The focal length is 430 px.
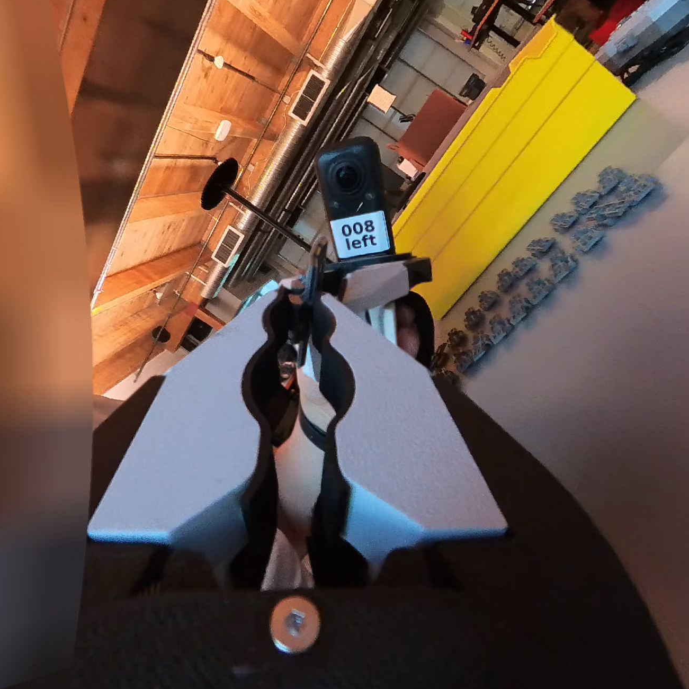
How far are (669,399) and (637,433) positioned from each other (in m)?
0.016

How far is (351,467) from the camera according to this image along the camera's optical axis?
0.075 meters

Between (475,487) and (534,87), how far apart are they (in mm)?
431

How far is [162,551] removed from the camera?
0.201 feet

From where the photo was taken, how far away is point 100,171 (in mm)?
3245

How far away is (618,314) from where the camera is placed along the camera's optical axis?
224 mm

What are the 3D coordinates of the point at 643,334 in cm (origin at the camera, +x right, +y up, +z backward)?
(12.7, 0.5, -20.0)

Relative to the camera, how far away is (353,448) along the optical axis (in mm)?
79

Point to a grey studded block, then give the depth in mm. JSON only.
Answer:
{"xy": [664, 6], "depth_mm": 362}

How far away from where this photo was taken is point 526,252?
39.6 centimetres

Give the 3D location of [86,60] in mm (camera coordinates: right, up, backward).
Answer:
(-1688, 1849, -2519)

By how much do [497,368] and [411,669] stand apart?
272 millimetres

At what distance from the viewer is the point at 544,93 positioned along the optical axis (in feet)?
1.286

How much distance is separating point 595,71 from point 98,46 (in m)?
3.412

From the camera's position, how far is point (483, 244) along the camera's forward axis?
0.456 meters
